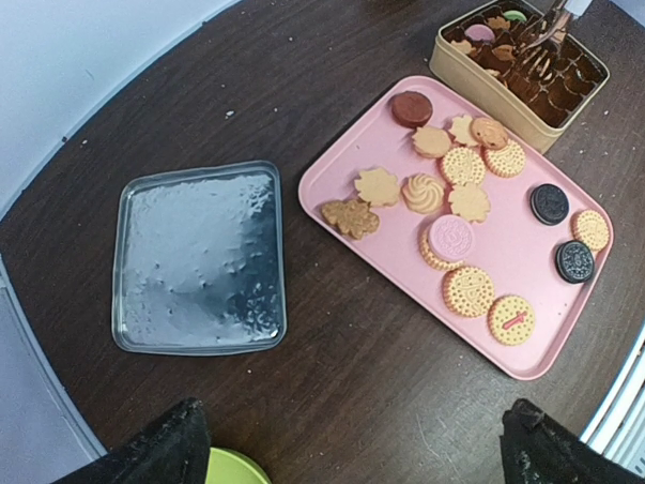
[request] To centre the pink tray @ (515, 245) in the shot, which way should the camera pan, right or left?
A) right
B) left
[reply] A
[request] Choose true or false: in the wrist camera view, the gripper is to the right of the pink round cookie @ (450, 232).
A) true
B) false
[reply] B
